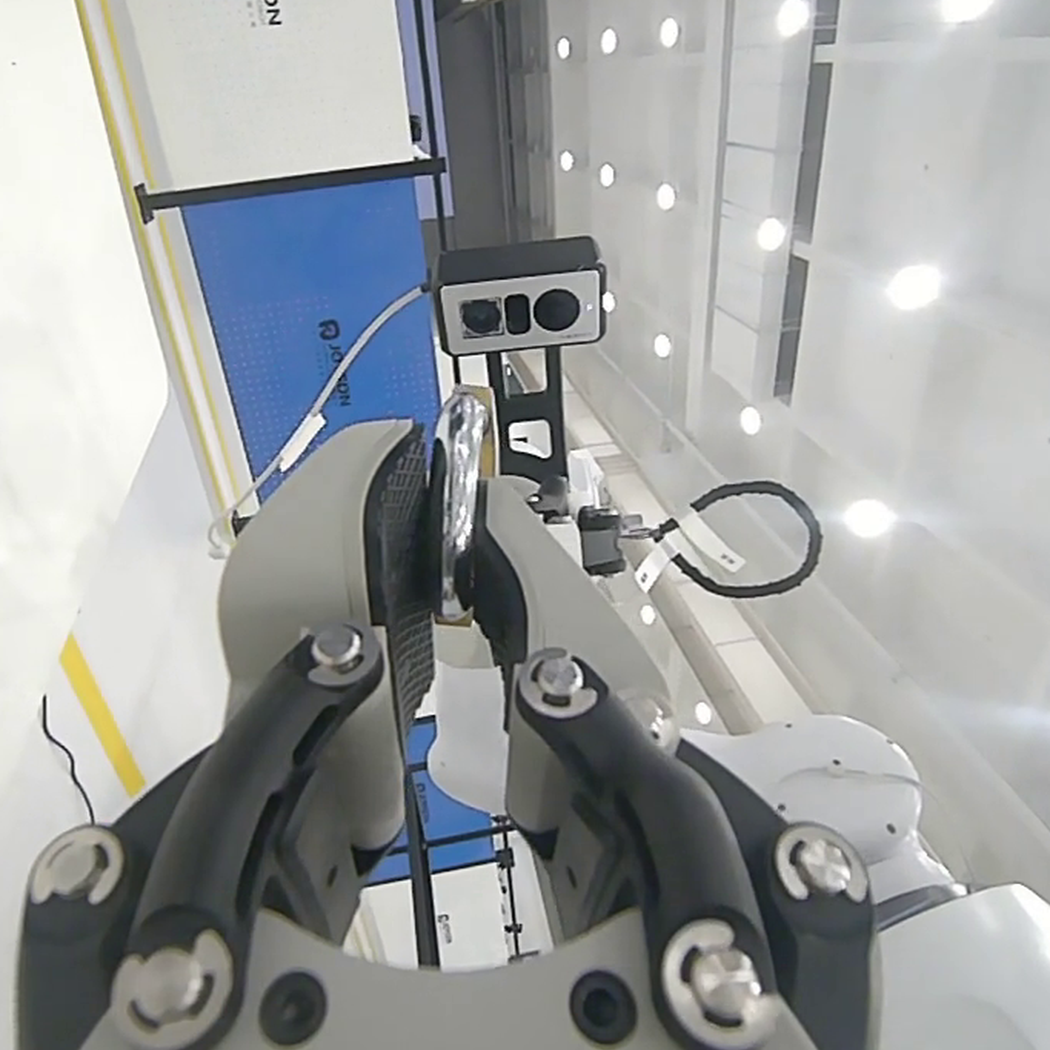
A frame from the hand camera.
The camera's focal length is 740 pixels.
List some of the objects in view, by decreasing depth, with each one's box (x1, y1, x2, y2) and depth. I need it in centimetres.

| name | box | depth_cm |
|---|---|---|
| ceiling light | [844, 498, 896, 540] | 517.6 |
| ceiling light | [886, 264, 942, 311] | 441.1 |
| blue barrier panel | [183, 180, 440, 470] | 302.2 |
| black and silver camera | [434, 237, 606, 357] | 28.1 |

